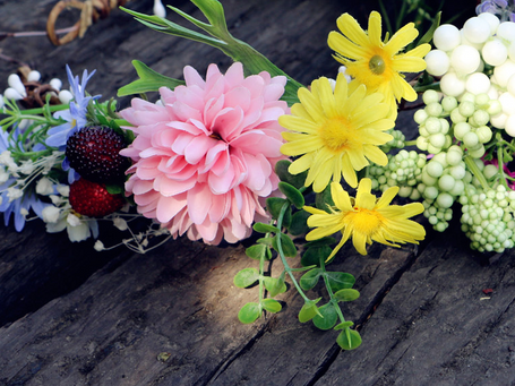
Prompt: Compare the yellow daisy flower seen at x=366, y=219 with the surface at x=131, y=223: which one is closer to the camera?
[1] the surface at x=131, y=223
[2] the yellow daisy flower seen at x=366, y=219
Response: 2

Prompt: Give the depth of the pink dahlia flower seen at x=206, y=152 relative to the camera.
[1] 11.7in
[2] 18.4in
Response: 1

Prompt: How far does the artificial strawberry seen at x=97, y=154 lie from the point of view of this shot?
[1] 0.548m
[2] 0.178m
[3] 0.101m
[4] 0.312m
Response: 4

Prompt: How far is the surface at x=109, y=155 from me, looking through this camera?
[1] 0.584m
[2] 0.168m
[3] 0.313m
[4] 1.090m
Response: 3

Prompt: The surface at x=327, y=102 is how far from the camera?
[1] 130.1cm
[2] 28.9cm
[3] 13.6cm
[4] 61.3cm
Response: 2

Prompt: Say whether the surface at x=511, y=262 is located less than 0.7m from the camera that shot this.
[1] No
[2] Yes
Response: 2

